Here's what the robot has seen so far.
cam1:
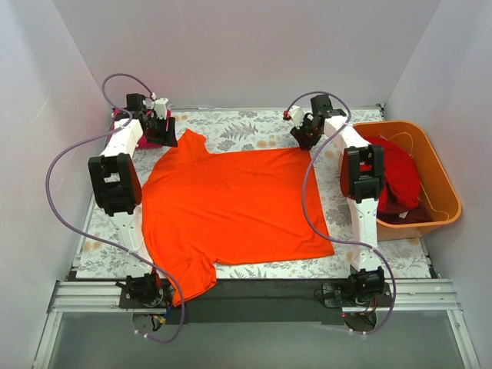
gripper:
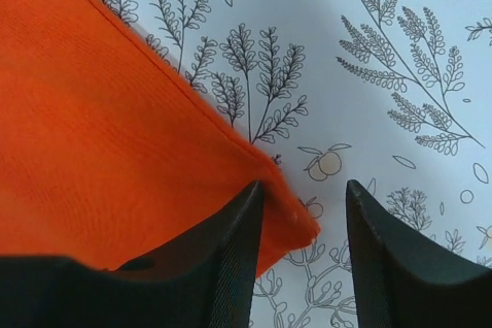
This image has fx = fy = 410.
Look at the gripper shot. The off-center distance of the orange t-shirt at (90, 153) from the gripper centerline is 2.9 inches to the left.
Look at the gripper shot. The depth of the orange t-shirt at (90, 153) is 5.5 inches.
